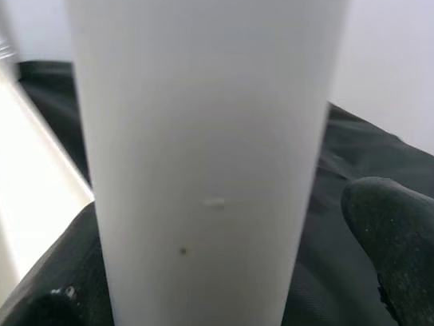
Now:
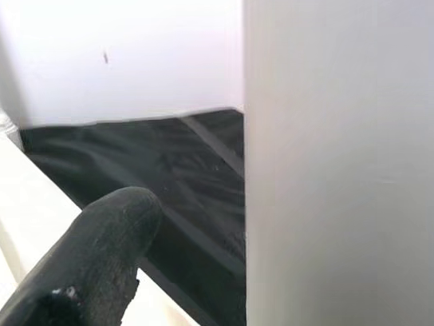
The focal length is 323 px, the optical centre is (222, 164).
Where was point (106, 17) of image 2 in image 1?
out of view
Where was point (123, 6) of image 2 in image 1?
out of view
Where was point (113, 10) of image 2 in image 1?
out of view
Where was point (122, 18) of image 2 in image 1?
out of view
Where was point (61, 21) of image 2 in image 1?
out of view
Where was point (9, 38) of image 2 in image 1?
out of view
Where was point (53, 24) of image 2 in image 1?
out of view
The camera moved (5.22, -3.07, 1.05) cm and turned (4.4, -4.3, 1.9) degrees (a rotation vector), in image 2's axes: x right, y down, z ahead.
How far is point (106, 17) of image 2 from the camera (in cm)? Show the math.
In image 1: out of view, so can't triangulate
Depth by eye ≈ 48.7 cm
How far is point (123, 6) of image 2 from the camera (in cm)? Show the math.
In image 1: out of view, so can't triangulate
Depth by eye ≈ 48.8 cm
